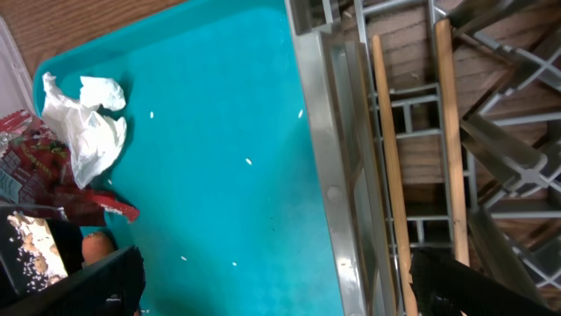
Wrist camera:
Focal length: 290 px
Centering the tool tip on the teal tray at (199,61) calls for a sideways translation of 0.06 m left.
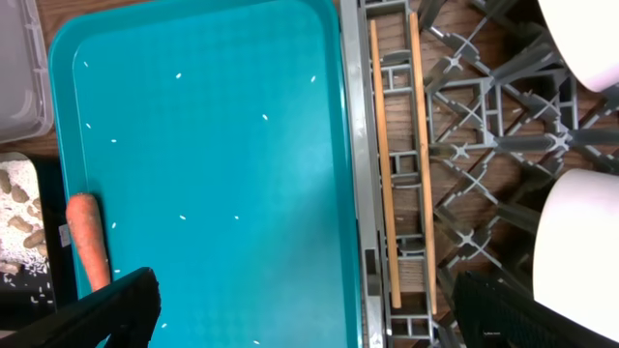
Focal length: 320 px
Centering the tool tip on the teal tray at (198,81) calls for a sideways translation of 0.11 m left.
